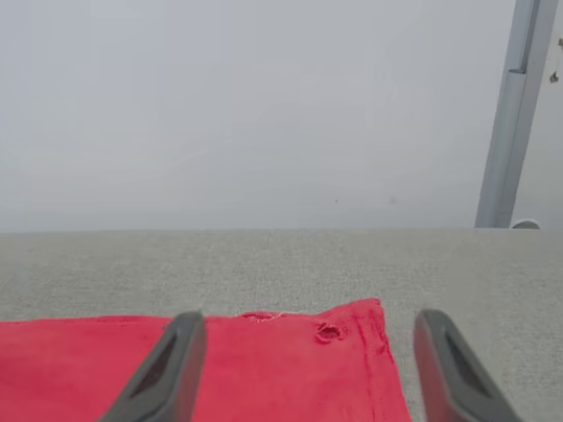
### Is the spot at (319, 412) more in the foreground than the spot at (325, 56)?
Yes.

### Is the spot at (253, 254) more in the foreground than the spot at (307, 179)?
Yes.

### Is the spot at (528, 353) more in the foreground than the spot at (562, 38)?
Yes.

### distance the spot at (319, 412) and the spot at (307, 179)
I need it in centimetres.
37.6

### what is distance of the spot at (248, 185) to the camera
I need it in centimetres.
59.9

